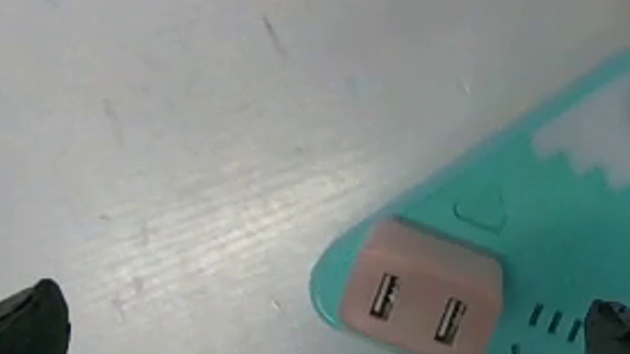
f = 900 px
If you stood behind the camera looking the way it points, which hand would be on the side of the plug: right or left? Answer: Right
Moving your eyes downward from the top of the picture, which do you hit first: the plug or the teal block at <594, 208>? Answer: The teal block
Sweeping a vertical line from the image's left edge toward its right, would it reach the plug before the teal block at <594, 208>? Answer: Yes
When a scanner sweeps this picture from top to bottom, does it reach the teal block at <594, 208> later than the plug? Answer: No
